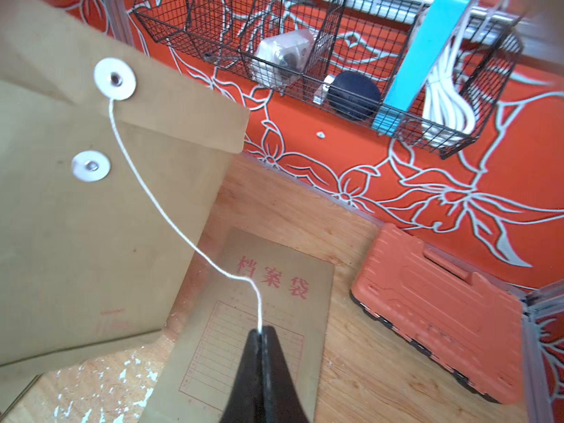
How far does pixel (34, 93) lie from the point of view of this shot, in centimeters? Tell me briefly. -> Looking through the camera, pixel (34, 93) is about 13.6 cm away.
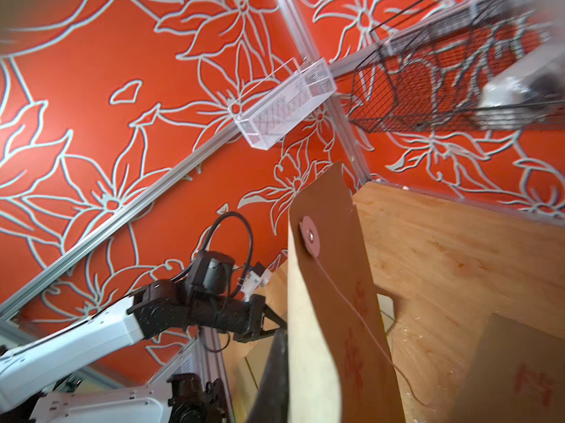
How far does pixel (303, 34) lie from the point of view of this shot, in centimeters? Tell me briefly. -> Looking through the camera, pixel (303, 34) is about 67.5 cm away.
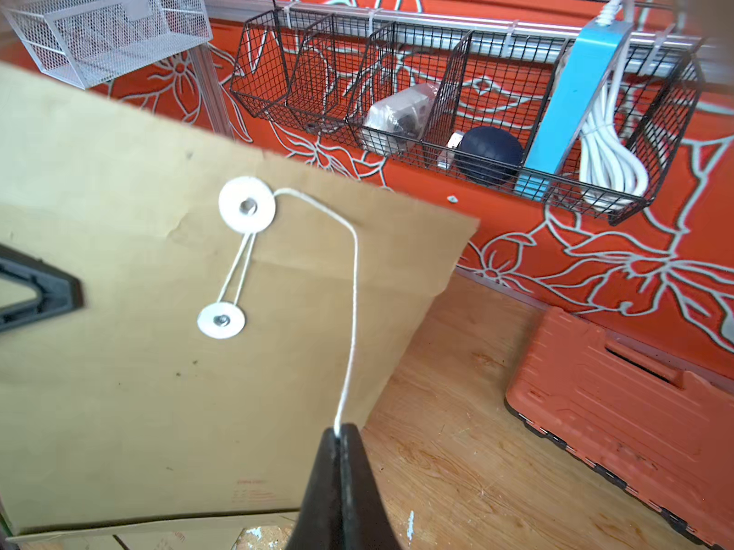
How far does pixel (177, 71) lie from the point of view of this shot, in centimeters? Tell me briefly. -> Looking through the camera, pixel (177, 71) is about 65.5 cm away.
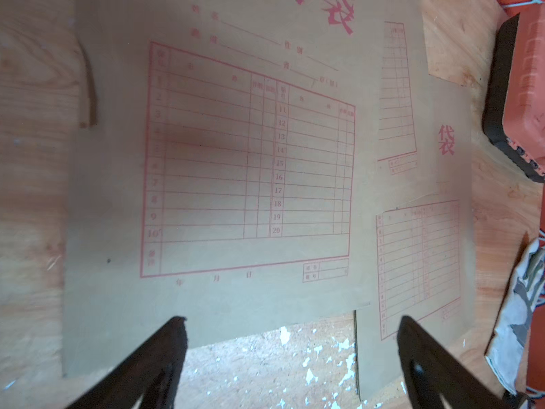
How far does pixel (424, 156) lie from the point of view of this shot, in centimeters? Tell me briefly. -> Looking through the camera, pixel (424, 156) is about 26.9 cm away.
